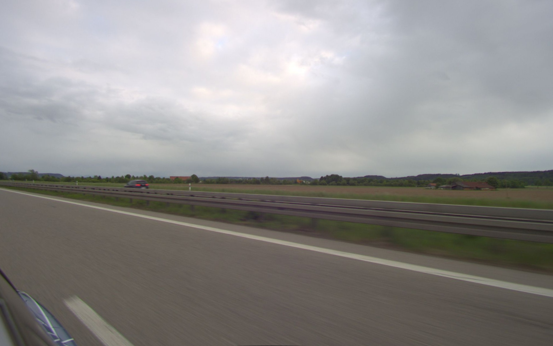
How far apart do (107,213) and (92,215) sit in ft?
1.74

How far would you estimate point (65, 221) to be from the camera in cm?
1023

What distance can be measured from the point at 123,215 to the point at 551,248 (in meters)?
12.9

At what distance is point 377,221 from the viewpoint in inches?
252

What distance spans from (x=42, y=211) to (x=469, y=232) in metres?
16.3

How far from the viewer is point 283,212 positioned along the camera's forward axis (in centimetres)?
811

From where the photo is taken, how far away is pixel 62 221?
33.3ft

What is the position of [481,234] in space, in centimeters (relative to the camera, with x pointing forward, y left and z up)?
(521, -379, -109)

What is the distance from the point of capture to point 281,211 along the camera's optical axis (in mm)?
8300

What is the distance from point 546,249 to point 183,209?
11.1 meters

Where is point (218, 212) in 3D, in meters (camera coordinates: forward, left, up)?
(11.45, 2.14, -1.58)

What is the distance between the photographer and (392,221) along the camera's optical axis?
6.24 m

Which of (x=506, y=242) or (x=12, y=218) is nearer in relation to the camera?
(x=506, y=242)

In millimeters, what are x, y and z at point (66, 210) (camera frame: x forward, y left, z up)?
(13360, 9588, -1757)

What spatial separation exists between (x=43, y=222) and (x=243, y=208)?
6.88 m

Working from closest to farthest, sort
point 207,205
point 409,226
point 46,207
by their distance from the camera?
point 409,226, point 207,205, point 46,207

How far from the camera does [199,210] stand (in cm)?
1217

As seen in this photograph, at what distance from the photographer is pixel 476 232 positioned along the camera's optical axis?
5.20 meters

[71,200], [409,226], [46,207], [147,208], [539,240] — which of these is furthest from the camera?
[71,200]

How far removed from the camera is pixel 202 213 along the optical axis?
11.6m

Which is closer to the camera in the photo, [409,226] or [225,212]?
[409,226]

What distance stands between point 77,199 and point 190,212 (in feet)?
43.5

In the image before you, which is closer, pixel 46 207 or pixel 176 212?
pixel 176 212
